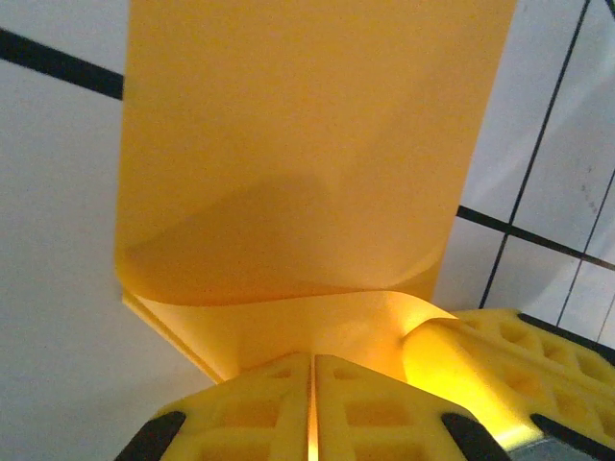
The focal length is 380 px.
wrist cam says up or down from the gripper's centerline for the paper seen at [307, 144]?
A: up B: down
A: up
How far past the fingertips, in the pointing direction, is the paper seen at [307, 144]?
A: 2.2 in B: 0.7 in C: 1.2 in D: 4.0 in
B: 0.7 in
